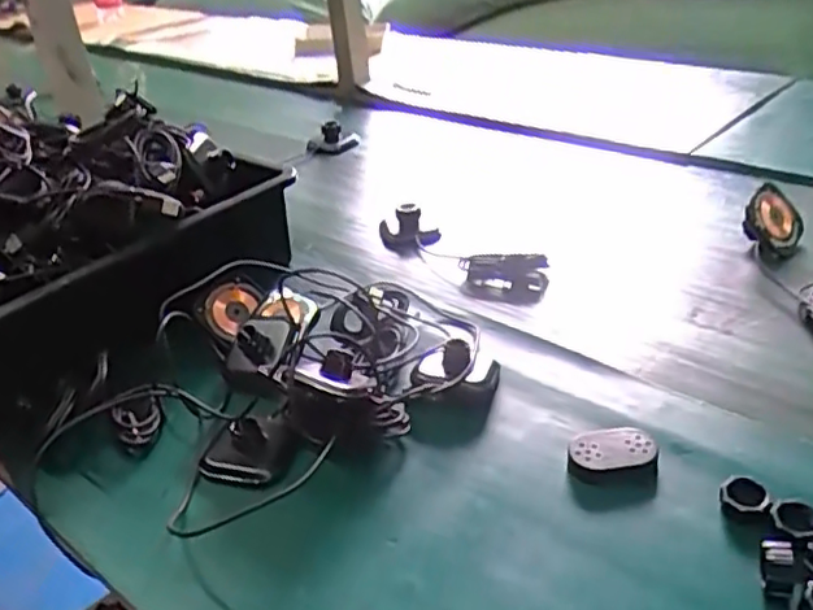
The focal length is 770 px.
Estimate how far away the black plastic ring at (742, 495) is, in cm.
44.7
